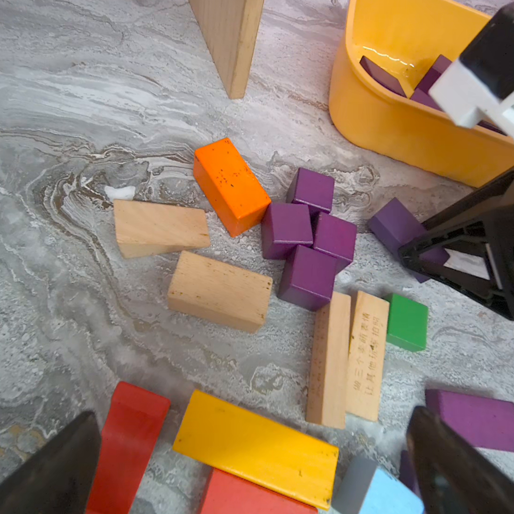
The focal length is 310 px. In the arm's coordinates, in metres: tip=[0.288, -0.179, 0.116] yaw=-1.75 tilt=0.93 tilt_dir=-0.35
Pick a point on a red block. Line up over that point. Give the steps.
Red block: pixel (128, 450)
Where the gripper would land: (217, 414)
Gap right in the image ≈ -0.045 m
Gap up in the image ≈ -0.015 m
Image right, in the arm's axes = (cos(yaw), sin(yaw)) = (cos(-1.75), sin(-1.75)) = (-0.178, -0.984)
Image up, in the arm's axes = (-sin(yaw), cos(yaw)) = (0.984, -0.178)
Move = gap right · image right + gap up · image up = -0.045 · (-0.178, -0.984) + (-0.015) · (0.984, -0.178) = (-0.007, 0.047) m
Target = tip + move = (0.288, -0.179) + (-0.007, 0.047) = (0.281, -0.132) m
Distance to move = √((-0.007)² + 0.047²) = 0.048 m
Lined up already (within 0.02 m)? 0.048 ≥ 0.02, so no
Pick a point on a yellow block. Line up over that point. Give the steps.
Yellow block: pixel (257, 447)
Where the gripper would land: (217, 414)
Gap right in the image ≈ 0.023 m
Gap up in the image ≈ -0.015 m
Image right, in the arm's axes = (cos(yaw), sin(yaw)) = (cos(-1.75), sin(-1.75)) = (-0.178, -0.984)
Image up, in the arm's axes = (-sin(yaw), cos(yaw)) = (0.984, -0.178)
Move = gap right · image right + gap up · image up = 0.023 · (-0.178, -0.984) + (-0.015) · (0.984, -0.178) = (-0.019, -0.020) m
Target = tip + move = (0.288, -0.179) + (-0.019, -0.020) = (0.269, -0.199) m
Distance to move = √((-0.019)² + (-0.020)²) = 0.028 m
Lined up already (within 0.02 m)? 0.028 ≥ 0.02, so no
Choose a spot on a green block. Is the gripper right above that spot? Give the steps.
Green block: pixel (407, 321)
Where the gripper would land: (217, 414)
Gap right in the image ≈ 0.133 m
Gap up in the image ≈ 0.055 m
Image right, in the arm's axes = (cos(yaw), sin(yaw)) = (cos(-1.75), sin(-1.75)) = (-0.178, -0.984)
Image up, in the arm's axes = (-sin(yaw), cos(yaw)) = (0.984, -0.178)
Move = gap right · image right + gap up · image up = 0.133 · (-0.178, -0.984) + 0.055 · (0.984, -0.178) = (0.030, -0.141) m
Target = tip + move = (0.288, -0.179) + (0.030, -0.141) = (0.318, -0.320) m
Distance to move = √(0.030² + (-0.141)²) = 0.144 m
Lined up (within 0.02 m)? 0.144 ≥ 0.02, so no
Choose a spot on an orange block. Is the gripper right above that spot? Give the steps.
Orange block: pixel (229, 186)
Where the gripper would land: (217, 414)
Gap right in the image ≈ 0.000 m
Gap up in the image ≈ 0.134 m
Image right, in the arm's axes = (cos(yaw), sin(yaw)) = (cos(-1.75), sin(-1.75)) = (-0.178, -0.984)
Image up, in the arm's axes = (-sin(yaw), cos(yaw)) = (0.984, -0.178)
Move = gap right · image right + gap up · image up = 0.000 · (-0.178, -0.984) + 0.134 · (0.984, -0.178) = (0.132, -0.024) m
Target = tip + move = (0.288, -0.179) + (0.132, -0.024) = (0.420, -0.203) m
Distance to move = √(0.132² + (-0.024)²) = 0.134 m
Lined up (within 0.02 m)? 0.134 ≥ 0.02, so no
